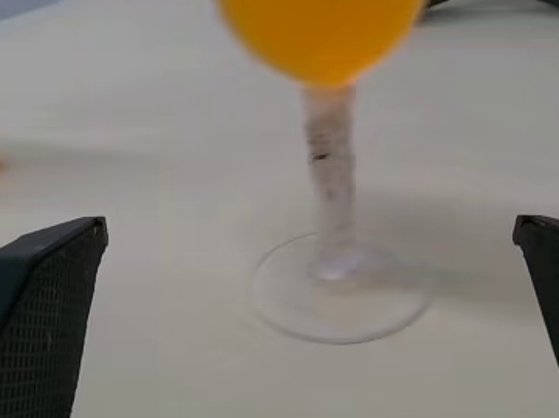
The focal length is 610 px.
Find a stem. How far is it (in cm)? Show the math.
Position in the image: (327, 104)
Edge pixels: (313, 183), (353, 183)
Size in the image = 353 - 313 = 40 px
True size ≈ 1.4 cm
Depth = focal length × true size / size in the image = 610 × 1.4 / 40 = 21.4 cm
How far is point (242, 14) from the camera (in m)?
0.17
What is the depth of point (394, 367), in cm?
19.3
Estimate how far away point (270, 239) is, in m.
0.27
